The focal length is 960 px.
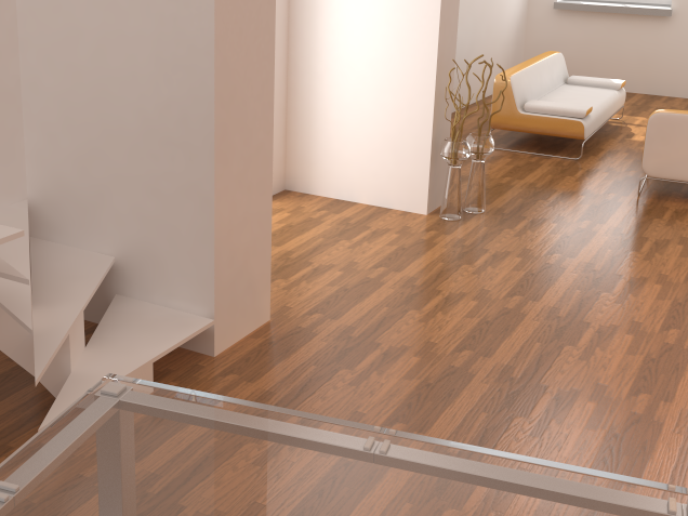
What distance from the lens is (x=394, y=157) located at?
260 inches

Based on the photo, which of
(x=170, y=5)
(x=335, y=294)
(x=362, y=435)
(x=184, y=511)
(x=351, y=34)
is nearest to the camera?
(x=184, y=511)

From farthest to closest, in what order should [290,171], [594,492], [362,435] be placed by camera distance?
[290,171]
[362,435]
[594,492]

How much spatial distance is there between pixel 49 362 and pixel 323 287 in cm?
206

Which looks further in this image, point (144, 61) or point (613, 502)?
point (144, 61)

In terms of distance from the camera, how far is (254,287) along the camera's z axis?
4638 mm

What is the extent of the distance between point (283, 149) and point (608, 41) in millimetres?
6068

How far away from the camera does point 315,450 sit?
2.30m

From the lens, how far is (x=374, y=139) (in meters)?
6.63

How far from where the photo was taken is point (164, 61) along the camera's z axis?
407 centimetres

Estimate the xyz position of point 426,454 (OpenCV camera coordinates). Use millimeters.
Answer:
(193, 462, 2307)

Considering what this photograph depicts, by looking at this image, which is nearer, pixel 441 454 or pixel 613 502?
pixel 613 502

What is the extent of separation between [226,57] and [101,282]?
1156 millimetres

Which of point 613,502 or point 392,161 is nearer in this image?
point 613,502

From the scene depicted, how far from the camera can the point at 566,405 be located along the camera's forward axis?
13.7 ft

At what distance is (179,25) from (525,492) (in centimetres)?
259

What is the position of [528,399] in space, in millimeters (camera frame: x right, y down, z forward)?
(781, 600, 4187)

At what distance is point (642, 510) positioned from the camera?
215 cm

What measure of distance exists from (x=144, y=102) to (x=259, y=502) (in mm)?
2516

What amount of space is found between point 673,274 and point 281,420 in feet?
12.8

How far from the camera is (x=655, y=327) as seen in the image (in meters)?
4.98

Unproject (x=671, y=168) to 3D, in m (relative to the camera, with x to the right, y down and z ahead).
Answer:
(2.36, -0.65, 7.08)

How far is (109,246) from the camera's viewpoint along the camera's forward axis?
4.52 metres
